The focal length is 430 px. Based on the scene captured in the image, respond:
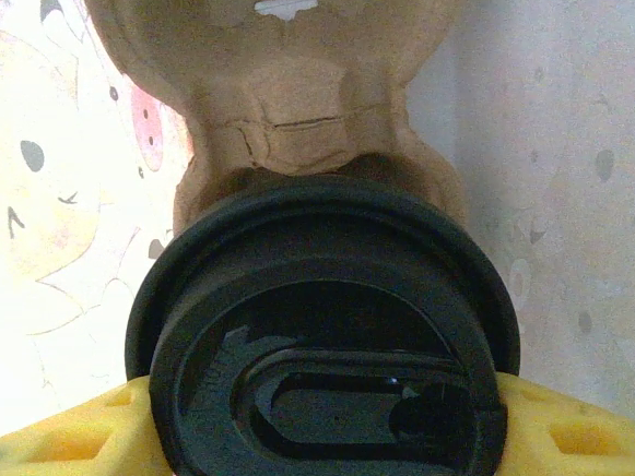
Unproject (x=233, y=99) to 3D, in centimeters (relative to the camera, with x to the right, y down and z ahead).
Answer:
(-2.5, -4.1, 12.6)

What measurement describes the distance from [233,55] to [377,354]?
99mm

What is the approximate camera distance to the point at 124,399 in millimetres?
82

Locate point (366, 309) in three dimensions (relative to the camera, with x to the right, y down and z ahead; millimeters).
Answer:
(8, 12, 73)

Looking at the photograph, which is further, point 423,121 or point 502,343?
point 423,121

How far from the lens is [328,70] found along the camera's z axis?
0.124 meters

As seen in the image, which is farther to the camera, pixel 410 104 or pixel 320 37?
pixel 410 104

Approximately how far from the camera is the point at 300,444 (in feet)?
0.262

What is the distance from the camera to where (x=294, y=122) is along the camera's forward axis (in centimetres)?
12.7

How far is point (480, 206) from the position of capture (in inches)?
5.66

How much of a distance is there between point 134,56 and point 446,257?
10.2 centimetres

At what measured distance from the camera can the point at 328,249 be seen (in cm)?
7.1

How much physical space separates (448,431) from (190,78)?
11.3 cm

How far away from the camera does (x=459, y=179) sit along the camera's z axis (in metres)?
0.138

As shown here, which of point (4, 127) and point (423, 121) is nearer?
point (4, 127)

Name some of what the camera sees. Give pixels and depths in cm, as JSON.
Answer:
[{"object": "round black lid", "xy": [325, 352], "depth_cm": 7.3}, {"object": "brown pulp tray", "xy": [287, 100], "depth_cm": 12.5}]

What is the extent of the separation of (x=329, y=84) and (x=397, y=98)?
2.2 centimetres

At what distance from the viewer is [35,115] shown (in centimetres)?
10.2
